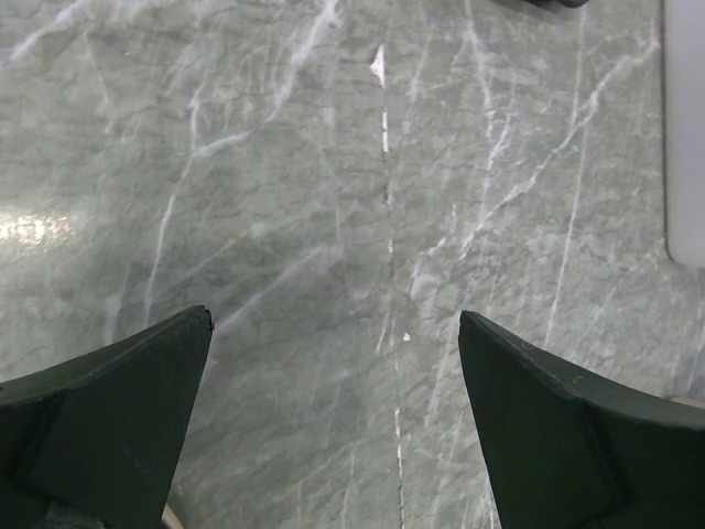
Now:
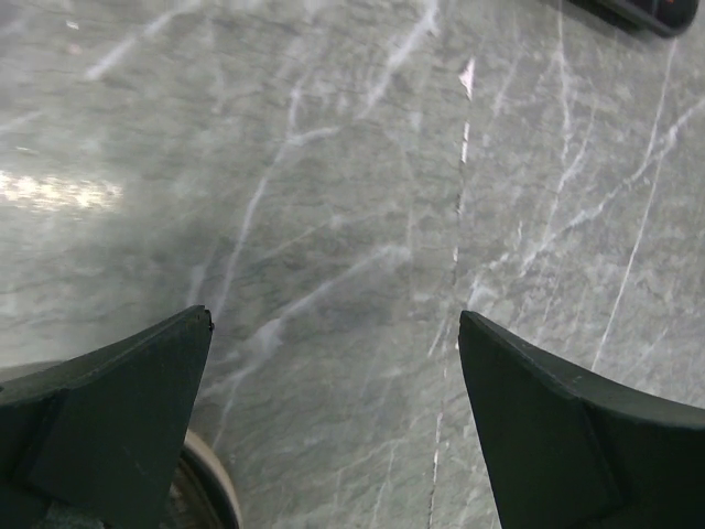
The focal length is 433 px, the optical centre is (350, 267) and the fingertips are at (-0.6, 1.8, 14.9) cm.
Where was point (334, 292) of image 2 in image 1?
[266, 302]
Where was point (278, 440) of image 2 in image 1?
[227, 463]
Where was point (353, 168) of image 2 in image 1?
[268, 172]
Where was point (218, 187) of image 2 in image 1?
[122, 212]
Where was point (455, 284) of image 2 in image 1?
[394, 276]
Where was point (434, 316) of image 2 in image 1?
[377, 312]
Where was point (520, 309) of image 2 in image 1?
[465, 291]
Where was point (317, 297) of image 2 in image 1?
[248, 310]
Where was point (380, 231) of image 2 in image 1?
[307, 234]
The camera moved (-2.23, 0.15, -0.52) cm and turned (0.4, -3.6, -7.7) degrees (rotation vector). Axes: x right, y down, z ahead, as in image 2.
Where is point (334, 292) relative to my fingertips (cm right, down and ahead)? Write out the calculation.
Same point in image 1: (266, 302)
Lens distortion: small
With the camera's turn undone = (266, 302) rotated by (-0.4, 3.6, 7.7) degrees = (290, 295)
Shift in x = 290 - 334 = -44 px
Pixels from centre = 290 - 350 = -60 px
Depth = (focal length * move right - pixels from centre * move ahead) / shift = (433 * (-2.23) - (-60) * (-0.52)) / (-44) = (-965.59 - 31.2) / (-44) = -996.79 / (-44) = 22.7 cm
Right of the camera = (x - centre x) * depth / focal length = (334 - 350) * 22.7 / 433 = -0.8 cm
Down from the camera = (y - centre y) * depth / focal length = (292 - 267) * 22.7 / 433 = 1.3 cm
Offset = (right, down, depth) - fingertips = (-0.8, 1.3, 22.7) - (-0.6, 1.8, 14.9) = (-0.2, -0.5, 7.8) cm
Between the fingers? no
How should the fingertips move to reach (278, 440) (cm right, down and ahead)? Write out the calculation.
Same point in image 1: (227, 463)
Lens distortion: small
With the camera's turn undone = (227, 463) rotated by (-0.4, 3.6, 7.7) degrees = (231, 447)
Shift in x = 231 - 278 = -47 px
Pixels from centre = 231 - 350 = -119 px
Depth = (focal length * move right - pixels from centre * move ahead) / shift = (433 * (-2.23) - (-119) * (-0.52)) / (-47) = (-965.59 - 61.88) / (-47) = -1027.47 / (-47) = 21.9 cm
Right of the camera = (x - centre x) * depth / focal length = (278 - 350) * 21.9 / 433 = -3.6 cm
Down from the camera = (y - centre y) * depth / focal length = (440 - 267) * 21.9 / 433 = 8.7 cm
Offset = (right, down, depth) - fingertips = (-3.6, 8.7, 21.9) - (-0.6, 1.8, 14.9) = (-3.0, 6.9, 7.0) cm
Between the fingers? no
